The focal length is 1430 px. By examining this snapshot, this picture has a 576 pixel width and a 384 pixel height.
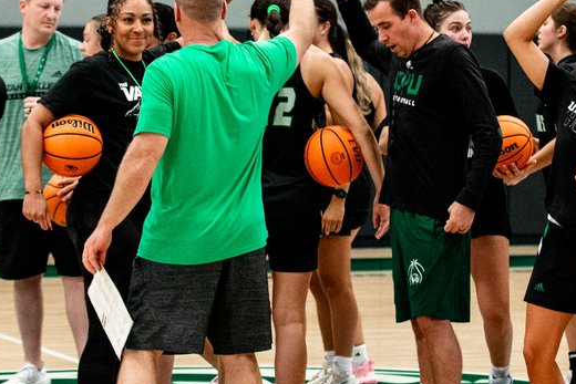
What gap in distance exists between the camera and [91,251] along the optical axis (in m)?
5.16

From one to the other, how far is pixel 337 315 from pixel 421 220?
154cm

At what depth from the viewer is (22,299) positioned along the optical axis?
7.55 meters

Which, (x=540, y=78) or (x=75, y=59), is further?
(x=75, y=59)

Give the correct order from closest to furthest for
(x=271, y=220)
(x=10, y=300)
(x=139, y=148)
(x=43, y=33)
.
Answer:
1. (x=139, y=148)
2. (x=271, y=220)
3. (x=43, y=33)
4. (x=10, y=300)

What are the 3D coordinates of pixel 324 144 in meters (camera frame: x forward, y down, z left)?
(6.20, -0.21, -0.16)

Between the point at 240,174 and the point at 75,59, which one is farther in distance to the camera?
the point at 75,59

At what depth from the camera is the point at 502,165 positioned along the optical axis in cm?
663

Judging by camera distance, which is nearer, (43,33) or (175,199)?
(175,199)

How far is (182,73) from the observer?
5.14m

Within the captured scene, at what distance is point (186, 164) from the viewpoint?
5192mm

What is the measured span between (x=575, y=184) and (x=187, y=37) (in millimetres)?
1610

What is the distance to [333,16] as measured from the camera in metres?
6.77

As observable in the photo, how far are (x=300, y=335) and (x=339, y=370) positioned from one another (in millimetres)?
1391

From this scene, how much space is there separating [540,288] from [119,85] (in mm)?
1867

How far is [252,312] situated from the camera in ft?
17.6

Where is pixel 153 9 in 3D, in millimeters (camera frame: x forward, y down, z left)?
(6238, -799, 588)

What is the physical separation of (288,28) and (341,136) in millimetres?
737

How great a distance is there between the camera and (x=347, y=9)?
6863 millimetres

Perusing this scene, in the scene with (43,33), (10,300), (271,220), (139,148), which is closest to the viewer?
(139,148)

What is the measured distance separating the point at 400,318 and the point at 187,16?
1.71 m

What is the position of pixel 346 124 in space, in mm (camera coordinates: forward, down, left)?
(6258, -295, -253)

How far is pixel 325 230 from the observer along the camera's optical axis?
667cm
